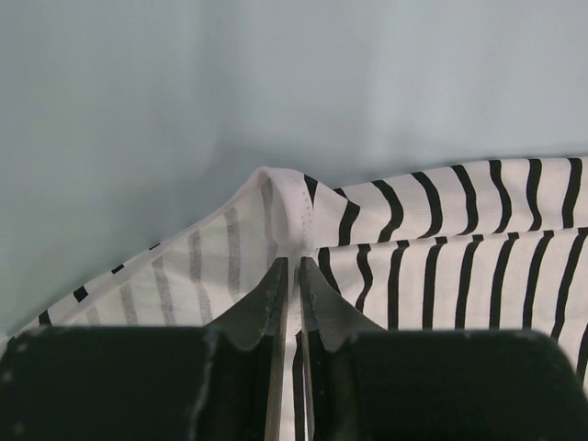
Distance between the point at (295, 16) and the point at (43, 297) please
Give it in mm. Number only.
172

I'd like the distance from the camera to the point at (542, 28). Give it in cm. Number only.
15.3

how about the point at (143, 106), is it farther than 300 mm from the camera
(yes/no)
no

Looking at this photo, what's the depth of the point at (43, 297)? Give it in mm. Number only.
173

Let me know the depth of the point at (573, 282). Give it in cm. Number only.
18.8

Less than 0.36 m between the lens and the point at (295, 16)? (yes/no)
yes

